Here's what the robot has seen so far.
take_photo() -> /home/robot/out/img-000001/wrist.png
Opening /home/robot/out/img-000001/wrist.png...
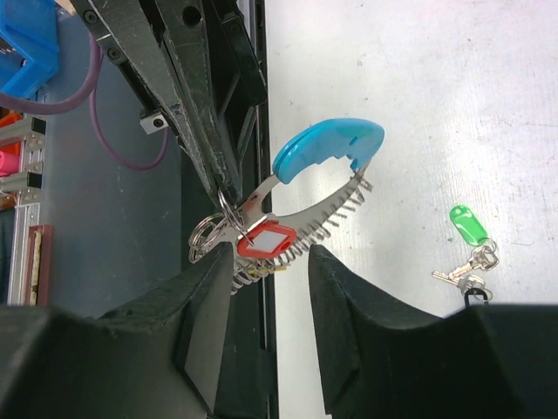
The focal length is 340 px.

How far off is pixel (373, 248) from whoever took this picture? About 421 mm from the camera.
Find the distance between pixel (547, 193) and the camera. I'd say 355 mm.
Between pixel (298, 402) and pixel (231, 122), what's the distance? Estimated: 385 mm.
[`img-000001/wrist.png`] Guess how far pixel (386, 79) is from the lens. It's about 443 mm away.
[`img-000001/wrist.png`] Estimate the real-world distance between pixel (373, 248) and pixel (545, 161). ~202 mm
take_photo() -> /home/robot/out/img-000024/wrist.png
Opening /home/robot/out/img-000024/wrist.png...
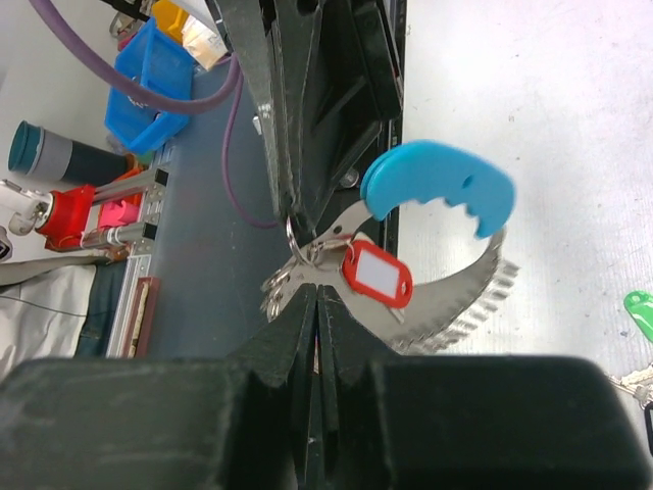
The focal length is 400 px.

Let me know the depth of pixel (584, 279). 380 mm.
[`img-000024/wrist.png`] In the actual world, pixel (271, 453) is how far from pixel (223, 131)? Looks like 801 mm.
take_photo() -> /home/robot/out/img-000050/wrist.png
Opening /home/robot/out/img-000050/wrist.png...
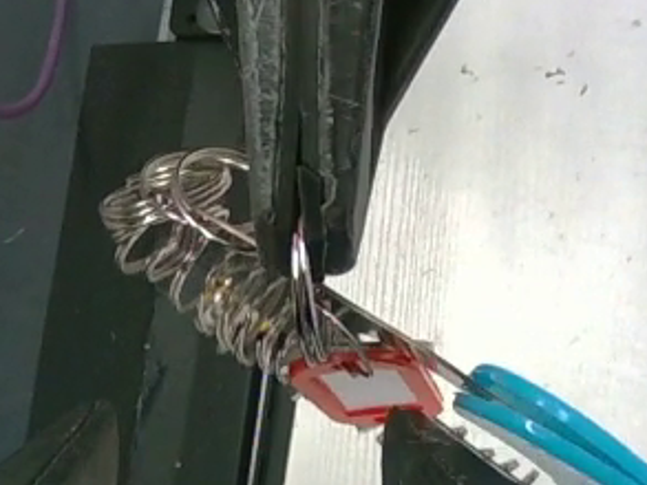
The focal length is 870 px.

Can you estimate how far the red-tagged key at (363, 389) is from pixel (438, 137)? Roughly 327 mm.
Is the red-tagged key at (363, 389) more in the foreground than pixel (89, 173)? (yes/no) Yes.
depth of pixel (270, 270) It's roughly 112 mm from the lens.
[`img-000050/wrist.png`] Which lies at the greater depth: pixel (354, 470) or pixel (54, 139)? Pixel (54, 139) is the farther one.
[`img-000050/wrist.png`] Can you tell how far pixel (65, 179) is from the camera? Somewhere near 512 mm.
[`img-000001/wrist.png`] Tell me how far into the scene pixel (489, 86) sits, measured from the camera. It's roughly 392 mm from the lens.
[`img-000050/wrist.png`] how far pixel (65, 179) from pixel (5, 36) Just about 115 mm.
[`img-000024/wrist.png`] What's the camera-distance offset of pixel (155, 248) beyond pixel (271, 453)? Roughly 747 mm farther from the camera.
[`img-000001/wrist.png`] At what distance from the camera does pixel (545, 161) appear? 359 mm, roughly.
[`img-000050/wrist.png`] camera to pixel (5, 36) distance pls It's 555 mm away.
